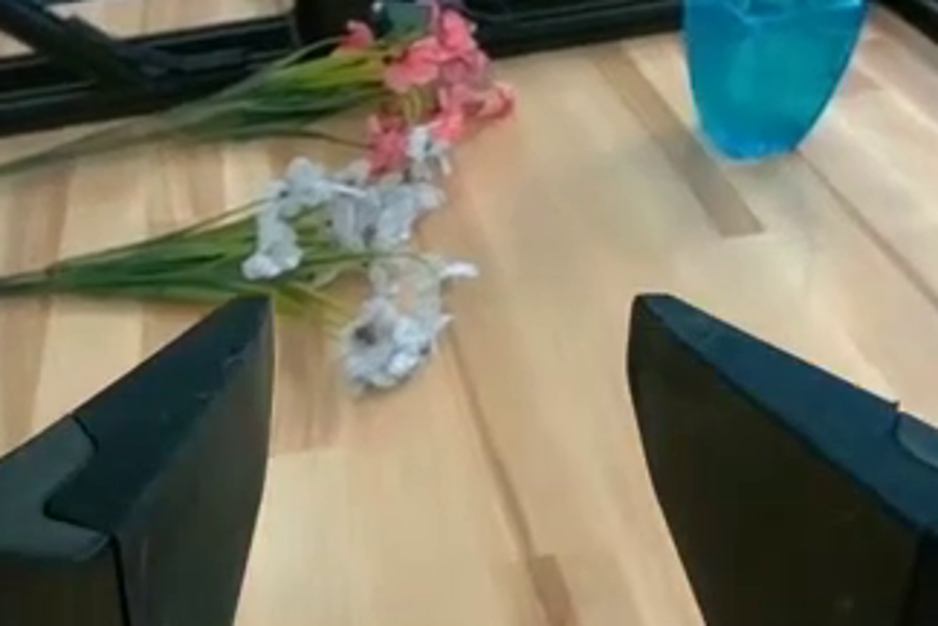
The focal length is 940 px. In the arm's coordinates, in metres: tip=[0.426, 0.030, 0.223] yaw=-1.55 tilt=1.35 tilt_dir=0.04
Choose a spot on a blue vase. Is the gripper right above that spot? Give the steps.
Blue vase: at (774, 13)
Where the gripper would land: below the image
Offset right in the image: about 0.166 m
Offset up in the image: about 0.345 m
Image right, in the arm's axes = (cos(yaw), sin(yaw)) = (cos(-1.55), sin(-1.55)) = (0.021, -1.000)
Image up, in the arm's axes = (-sin(yaw), cos(yaw)) = (1.000, 0.021)
Move = offset right * image right + offset up * image up = 0.166 * (0.021, -1.000) + 0.345 * (1.000, 0.021) = (0.348, -0.159) m
New position = tip + move = (0.426, 0.030) + (0.348, -0.159) = (0.774, -0.129) m
Length of the move = sqrt(0.348^2 + (-0.159)^2) = 0.383 m
Lined up (within 0.02 m)? 0.383 >= 0.02, so no
